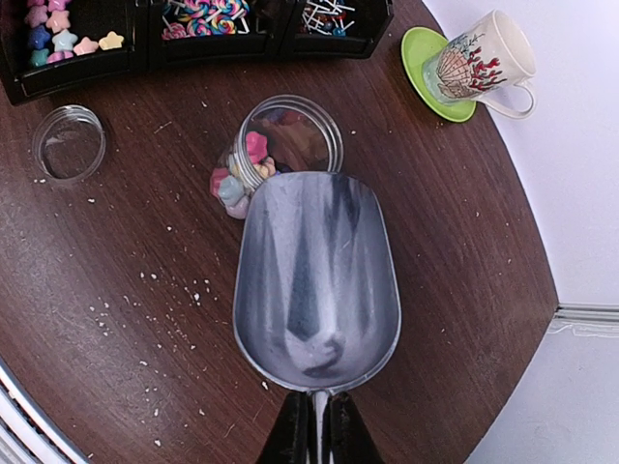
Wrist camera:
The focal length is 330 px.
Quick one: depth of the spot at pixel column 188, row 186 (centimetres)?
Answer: 26.6 cm.
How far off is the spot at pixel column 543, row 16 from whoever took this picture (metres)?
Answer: 0.325 m.
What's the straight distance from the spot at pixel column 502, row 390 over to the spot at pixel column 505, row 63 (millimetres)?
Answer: 494 mm.
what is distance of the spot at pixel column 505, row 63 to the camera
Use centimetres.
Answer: 29.2 cm.
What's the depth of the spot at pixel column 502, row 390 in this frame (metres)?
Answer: 0.446 m.
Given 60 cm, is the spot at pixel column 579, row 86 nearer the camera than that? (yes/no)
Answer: Yes.
